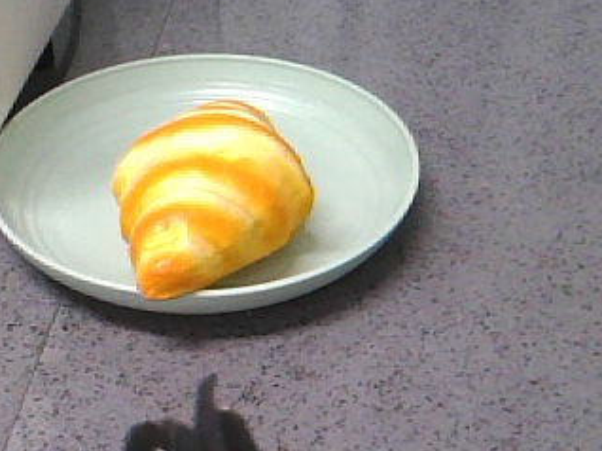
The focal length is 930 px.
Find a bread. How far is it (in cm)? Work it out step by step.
Pixel: (212, 192)
Edges: (124, 236), (293, 149)
Size in pixels = sqrt((293 - 124)^2 + (236 - 149)^2) = 190 px
Real size ≈ 7.6 cm
Distance = focal length * real size / size in pixels = 930 * 7.6 / 190 = 37.2 cm
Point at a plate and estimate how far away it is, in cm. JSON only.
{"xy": [50, 163], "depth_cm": 45.3}
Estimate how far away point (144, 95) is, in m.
0.491
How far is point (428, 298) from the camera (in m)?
0.380
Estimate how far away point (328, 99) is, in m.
0.469
